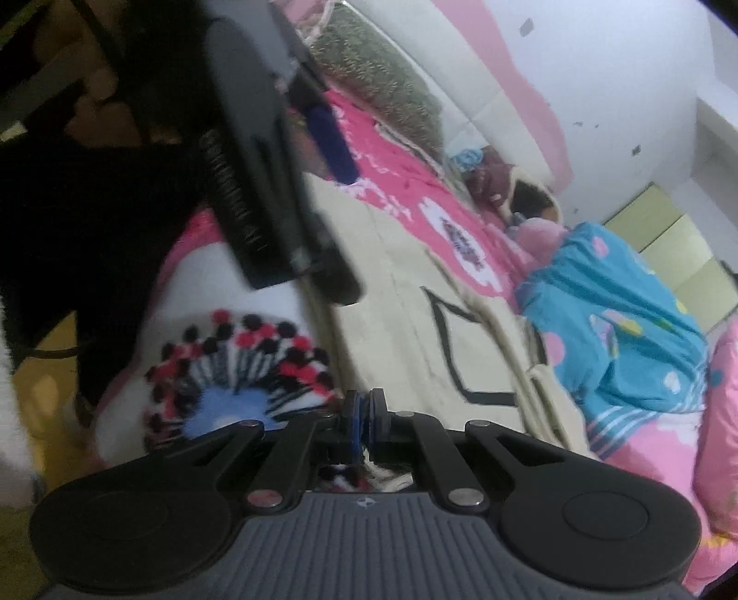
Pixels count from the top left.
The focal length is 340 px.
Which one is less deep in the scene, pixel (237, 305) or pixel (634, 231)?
pixel (237, 305)
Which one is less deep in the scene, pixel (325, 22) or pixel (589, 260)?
pixel (325, 22)
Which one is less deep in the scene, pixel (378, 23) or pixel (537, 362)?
pixel (537, 362)
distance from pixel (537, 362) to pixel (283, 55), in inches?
19.7
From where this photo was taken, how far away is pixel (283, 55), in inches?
4.7
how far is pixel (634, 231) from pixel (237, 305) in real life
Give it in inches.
100.9
